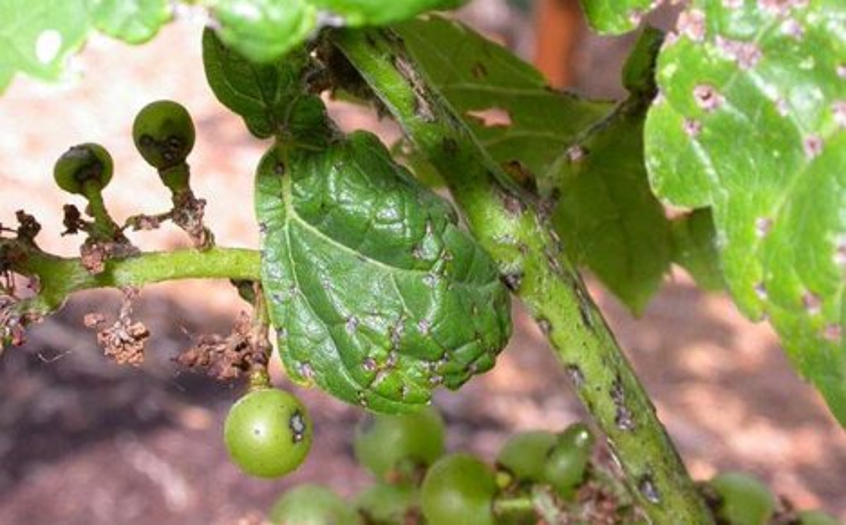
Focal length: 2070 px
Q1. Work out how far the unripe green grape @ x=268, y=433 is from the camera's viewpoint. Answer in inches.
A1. 8.5 inches

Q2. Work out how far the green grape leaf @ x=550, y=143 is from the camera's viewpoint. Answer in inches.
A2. 11.3 inches

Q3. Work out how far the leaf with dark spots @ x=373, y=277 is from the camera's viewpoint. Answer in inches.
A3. 8.5 inches

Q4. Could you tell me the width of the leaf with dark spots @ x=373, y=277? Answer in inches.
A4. 1.2 inches

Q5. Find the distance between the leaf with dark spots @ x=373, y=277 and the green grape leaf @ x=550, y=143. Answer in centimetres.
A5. 7.7 centimetres

